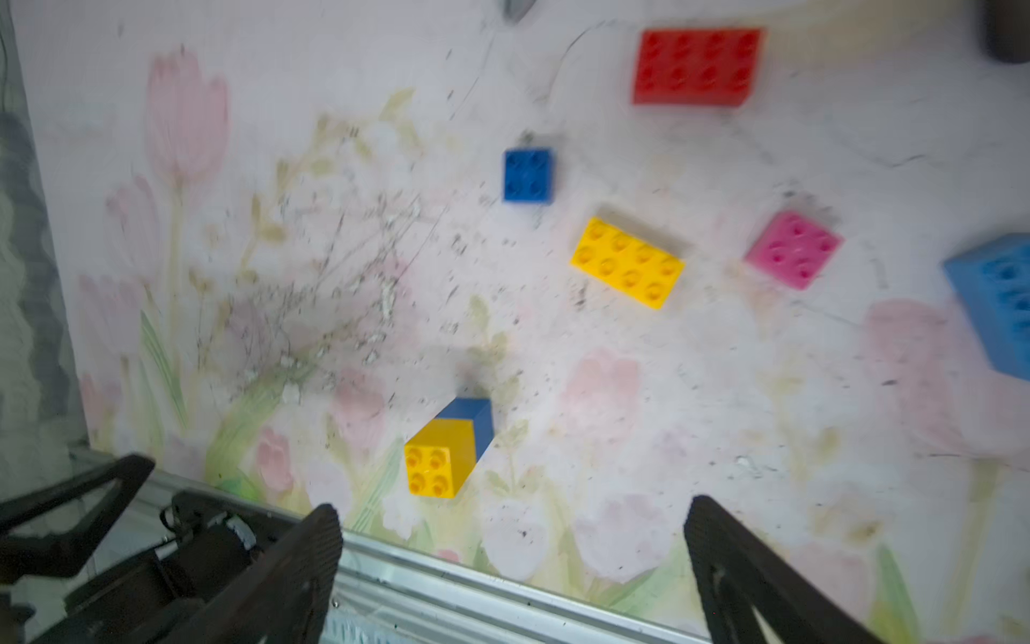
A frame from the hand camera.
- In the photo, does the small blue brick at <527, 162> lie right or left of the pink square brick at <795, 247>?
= left
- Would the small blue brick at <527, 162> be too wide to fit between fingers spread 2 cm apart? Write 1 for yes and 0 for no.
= 1
